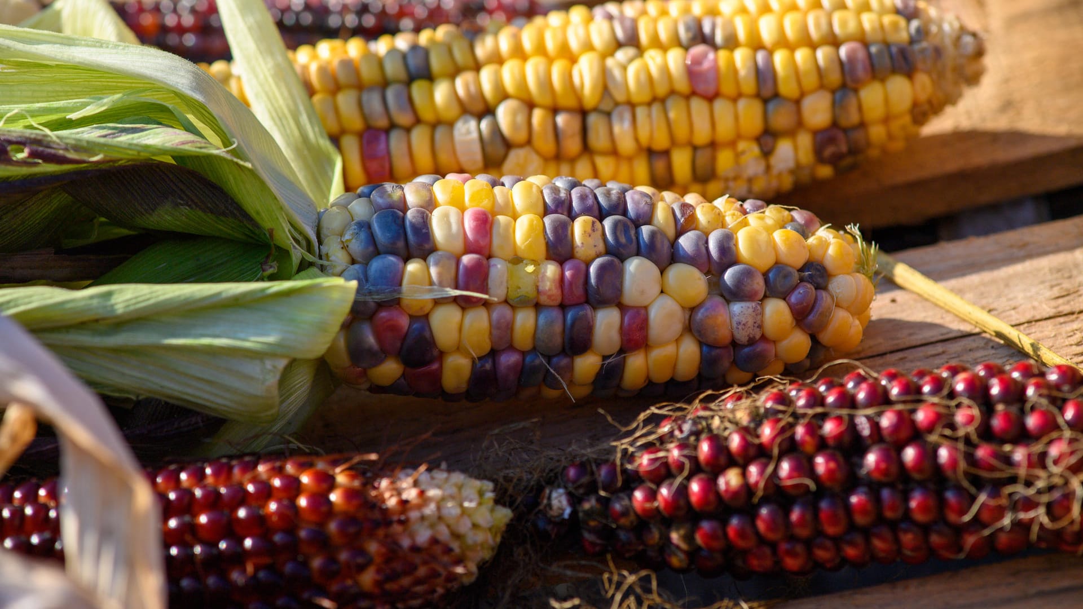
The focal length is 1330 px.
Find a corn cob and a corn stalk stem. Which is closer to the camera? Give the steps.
Corn cob: pixel (584, 287), depth ≈ 31.3 cm
Corn stalk stem: pixel (965, 310), depth ≈ 35.7 cm
Depths: 31.3 < 35.7
Answer: corn cob
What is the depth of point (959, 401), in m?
0.281
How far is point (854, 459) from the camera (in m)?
0.284
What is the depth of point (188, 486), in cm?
28.1
